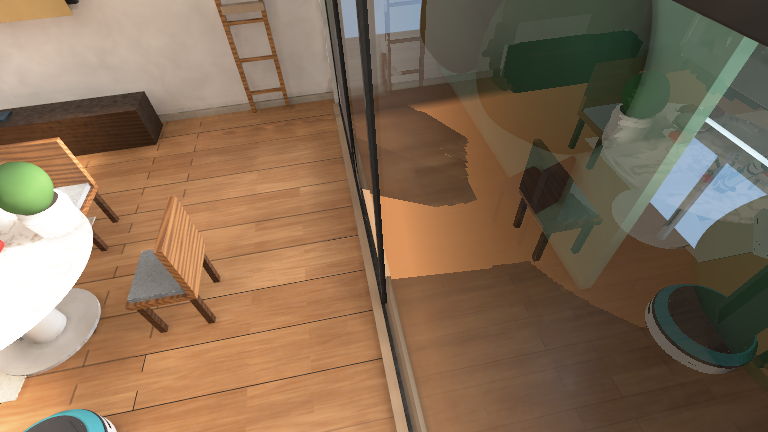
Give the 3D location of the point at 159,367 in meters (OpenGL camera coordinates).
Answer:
(-1.623, -1.095, -2.729)

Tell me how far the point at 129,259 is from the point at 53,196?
1.02 m

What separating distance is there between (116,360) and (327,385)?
159.2 cm

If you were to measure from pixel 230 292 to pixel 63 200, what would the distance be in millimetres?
1293

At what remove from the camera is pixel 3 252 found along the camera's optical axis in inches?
99.11

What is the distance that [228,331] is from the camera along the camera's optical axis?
9.501 ft

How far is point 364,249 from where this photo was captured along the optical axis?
3312mm

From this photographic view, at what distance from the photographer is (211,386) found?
2.62m

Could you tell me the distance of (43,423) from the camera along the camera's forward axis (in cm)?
226.5

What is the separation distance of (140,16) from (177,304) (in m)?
3.15

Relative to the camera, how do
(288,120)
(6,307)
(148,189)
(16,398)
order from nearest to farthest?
(6,307)
(16,398)
(148,189)
(288,120)

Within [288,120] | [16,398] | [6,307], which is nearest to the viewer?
[6,307]

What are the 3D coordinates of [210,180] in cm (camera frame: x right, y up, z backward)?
(-187.8, 38.4, -408.7)

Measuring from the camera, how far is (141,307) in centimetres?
258.8

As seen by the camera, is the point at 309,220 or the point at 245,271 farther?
the point at 309,220

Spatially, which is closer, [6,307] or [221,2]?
[6,307]

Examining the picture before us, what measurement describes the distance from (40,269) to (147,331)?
2.744 ft

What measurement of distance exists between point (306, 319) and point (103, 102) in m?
3.66

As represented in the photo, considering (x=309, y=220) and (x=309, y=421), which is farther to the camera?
(x=309, y=220)

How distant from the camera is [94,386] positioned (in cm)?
265.6

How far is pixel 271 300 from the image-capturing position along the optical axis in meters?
3.06

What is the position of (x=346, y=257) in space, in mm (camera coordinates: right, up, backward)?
(-330, -365, -3323)

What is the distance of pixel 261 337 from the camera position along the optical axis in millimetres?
2852
